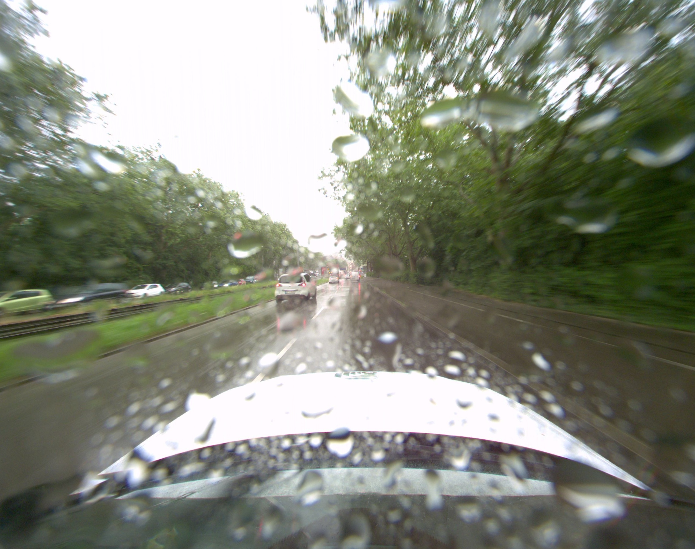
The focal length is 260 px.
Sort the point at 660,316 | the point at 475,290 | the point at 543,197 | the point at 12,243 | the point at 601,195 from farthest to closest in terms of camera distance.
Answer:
1. the point at 12,243
2. the point at 475,290
3. the point at 543,197
4. the point at 601,195
5. the point at 660,316

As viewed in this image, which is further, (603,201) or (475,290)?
(475,290)

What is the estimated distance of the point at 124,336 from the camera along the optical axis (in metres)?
5.93

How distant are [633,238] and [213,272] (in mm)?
58306

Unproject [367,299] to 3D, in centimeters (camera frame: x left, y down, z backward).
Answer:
(-461, 786, -7875)

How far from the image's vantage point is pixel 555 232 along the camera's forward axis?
25.8 feet

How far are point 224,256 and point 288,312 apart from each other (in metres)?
53.3

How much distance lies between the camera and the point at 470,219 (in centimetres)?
1628

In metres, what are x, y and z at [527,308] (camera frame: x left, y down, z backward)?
(-5.71, 1.16, -8.49)

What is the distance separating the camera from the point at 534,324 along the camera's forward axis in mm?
6373

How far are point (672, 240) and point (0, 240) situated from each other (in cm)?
3732

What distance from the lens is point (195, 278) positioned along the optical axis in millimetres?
45988

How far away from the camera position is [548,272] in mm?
8599

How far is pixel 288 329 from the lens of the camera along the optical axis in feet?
43.1

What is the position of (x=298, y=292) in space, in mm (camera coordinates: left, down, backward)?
(2773, 1009, -13400)

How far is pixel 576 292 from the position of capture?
7842 millimetres

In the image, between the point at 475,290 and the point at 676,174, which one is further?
the point at 475,290

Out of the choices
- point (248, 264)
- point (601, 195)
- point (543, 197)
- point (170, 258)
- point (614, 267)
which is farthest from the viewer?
point (248, 264)

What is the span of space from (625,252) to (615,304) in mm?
1347

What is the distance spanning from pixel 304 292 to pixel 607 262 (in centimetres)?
1145

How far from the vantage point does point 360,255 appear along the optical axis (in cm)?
6661

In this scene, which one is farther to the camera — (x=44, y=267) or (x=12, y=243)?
(x=12, y=243)

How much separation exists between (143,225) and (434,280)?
39916 mm
